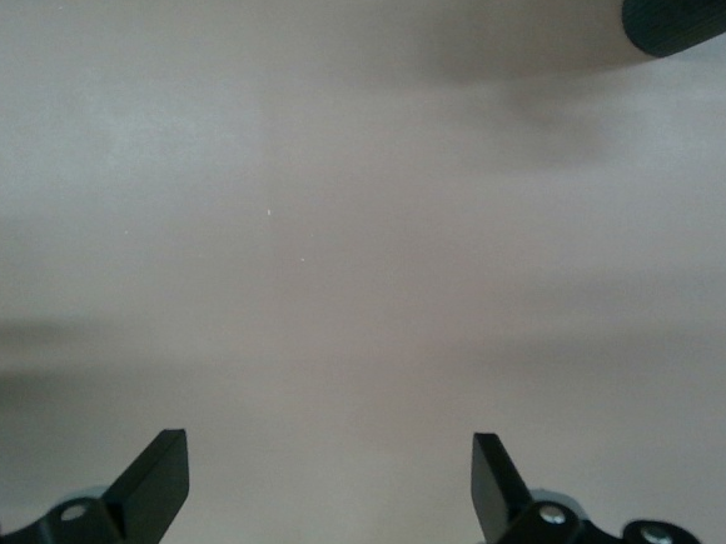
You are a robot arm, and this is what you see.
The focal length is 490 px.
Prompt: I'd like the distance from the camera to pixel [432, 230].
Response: 56.7 cm.

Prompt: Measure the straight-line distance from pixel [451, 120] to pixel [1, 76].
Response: 51.5 cm.

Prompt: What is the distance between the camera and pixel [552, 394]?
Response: 59.8 cm.

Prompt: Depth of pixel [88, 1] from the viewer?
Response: 53.3 cm.

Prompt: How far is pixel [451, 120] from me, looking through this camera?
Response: 54.5 cm.

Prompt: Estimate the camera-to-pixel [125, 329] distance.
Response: 60.0 cm.

